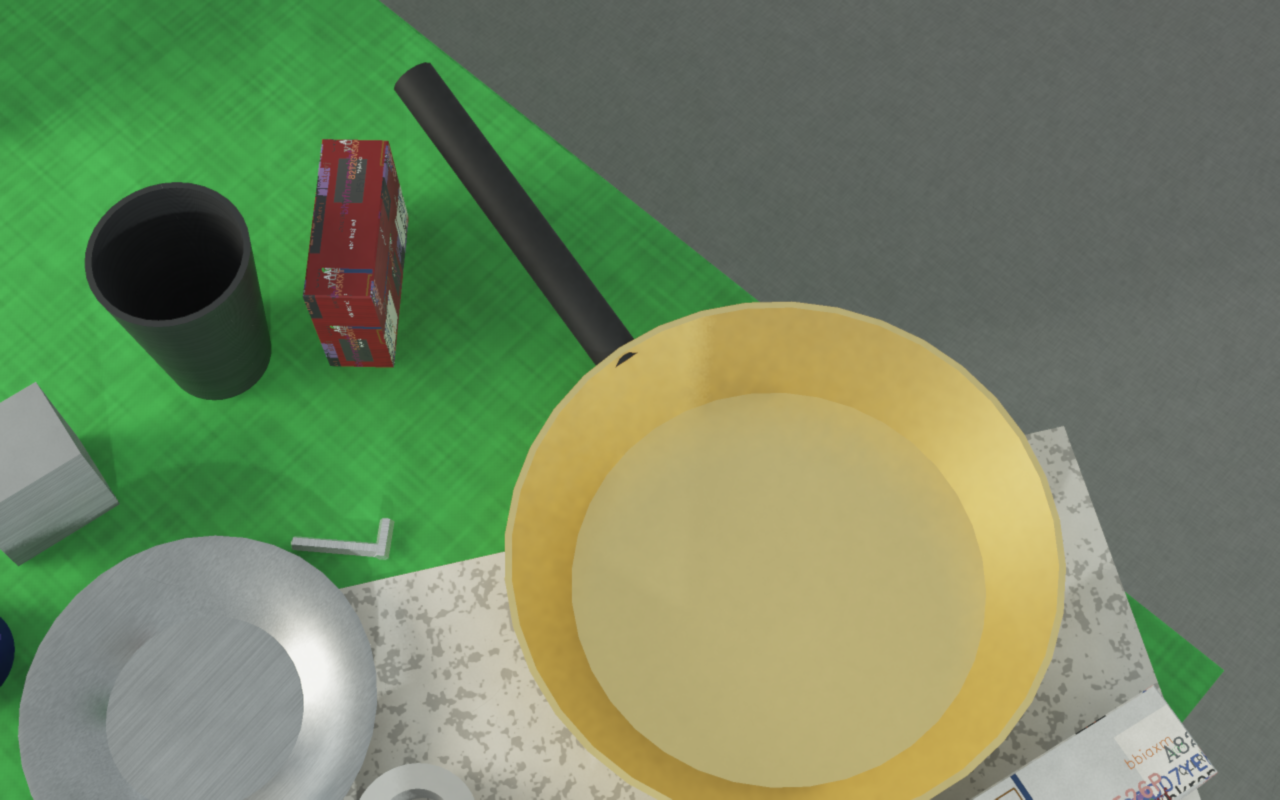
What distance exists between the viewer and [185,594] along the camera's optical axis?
786mm

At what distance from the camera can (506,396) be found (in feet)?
2.744

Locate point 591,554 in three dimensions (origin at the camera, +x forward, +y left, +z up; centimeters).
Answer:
(79.7, 2.2, -7.0)

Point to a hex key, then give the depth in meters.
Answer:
(350,546), 0.800 meters

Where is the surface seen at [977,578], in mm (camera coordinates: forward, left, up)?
(791, -152, -80)

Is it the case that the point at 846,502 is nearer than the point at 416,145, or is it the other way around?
the point at 846,502

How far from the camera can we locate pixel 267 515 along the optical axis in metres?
0.813

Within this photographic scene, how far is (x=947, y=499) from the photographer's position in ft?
2.646

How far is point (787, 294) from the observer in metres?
1.540

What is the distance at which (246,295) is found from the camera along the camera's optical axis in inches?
30.22

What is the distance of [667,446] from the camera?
819mm

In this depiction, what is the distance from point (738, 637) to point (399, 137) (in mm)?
314

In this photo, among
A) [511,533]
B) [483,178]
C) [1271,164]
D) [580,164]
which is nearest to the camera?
[511,533]

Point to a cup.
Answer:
[178,276]

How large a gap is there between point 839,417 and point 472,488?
17.4 cm

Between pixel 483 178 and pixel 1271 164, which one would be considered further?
pixel 1271 164

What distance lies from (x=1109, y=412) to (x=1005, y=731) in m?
0.818

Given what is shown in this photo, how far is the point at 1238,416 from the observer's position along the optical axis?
1487 mm

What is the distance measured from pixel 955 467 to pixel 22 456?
41.3 centimetres
